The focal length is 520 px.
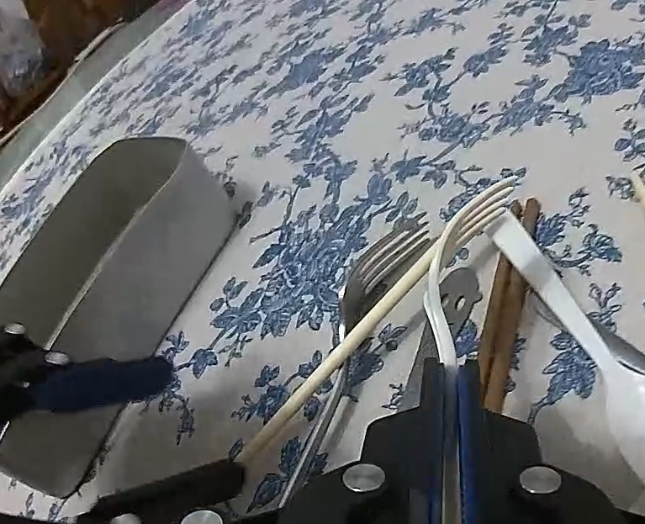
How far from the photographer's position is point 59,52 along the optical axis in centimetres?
165.6

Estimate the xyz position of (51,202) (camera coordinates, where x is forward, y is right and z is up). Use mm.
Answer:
(495, -292, 59)

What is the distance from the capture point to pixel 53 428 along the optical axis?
0.728ft

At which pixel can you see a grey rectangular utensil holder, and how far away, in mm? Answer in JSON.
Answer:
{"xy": [118, 271], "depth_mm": 242}

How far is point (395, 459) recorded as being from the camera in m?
0.090

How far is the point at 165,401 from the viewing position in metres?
0.241

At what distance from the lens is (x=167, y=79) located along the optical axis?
548 mm

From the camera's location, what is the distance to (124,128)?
0.510m

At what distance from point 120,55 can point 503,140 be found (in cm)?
74.4

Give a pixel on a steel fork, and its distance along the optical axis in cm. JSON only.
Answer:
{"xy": [374, 271], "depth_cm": 22.1}

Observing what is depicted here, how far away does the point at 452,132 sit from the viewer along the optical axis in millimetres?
266

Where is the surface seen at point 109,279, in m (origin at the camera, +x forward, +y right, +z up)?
(0.239, -0.105, -0.009)

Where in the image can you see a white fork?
(436, 294)

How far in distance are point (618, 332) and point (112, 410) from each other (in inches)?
9.38

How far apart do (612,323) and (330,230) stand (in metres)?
0.144

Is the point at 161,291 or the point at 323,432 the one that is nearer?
the point at 323,432

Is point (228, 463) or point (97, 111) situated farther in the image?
point (97, 111)

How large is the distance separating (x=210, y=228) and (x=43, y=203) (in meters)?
0.337

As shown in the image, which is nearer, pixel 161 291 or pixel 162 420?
pixel 162 420

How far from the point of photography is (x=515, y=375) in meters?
0.169
